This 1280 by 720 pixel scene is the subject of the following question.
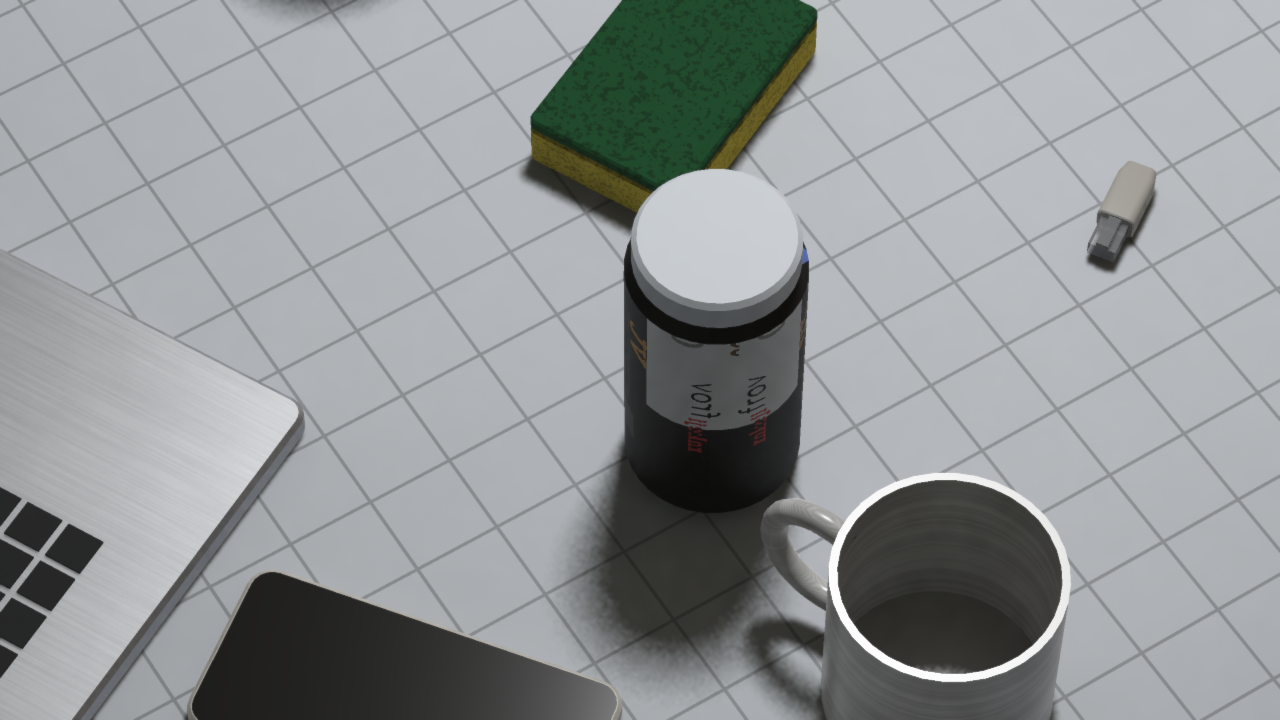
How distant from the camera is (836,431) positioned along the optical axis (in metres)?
1.827

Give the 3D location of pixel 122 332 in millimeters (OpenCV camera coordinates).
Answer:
(-203, -11, 1838)

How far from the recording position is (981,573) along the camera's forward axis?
5.790 feet

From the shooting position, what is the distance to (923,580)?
1776 millimetres

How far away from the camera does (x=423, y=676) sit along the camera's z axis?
1758mm

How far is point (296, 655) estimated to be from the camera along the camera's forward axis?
69.40 inches

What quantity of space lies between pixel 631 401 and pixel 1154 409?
21.4 cm

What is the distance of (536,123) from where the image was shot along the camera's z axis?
187.4cm

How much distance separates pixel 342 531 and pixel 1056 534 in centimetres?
28.4

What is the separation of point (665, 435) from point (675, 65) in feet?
0.636

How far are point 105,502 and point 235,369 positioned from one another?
0.078 metres

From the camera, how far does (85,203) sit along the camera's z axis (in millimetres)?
1886

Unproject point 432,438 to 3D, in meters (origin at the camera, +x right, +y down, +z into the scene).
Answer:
(-0.081, 0.031, 1.825)

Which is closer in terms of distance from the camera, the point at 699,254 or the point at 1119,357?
the point at 699,254

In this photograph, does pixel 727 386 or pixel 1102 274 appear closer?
pixel 727 386

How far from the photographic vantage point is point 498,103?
1913mm
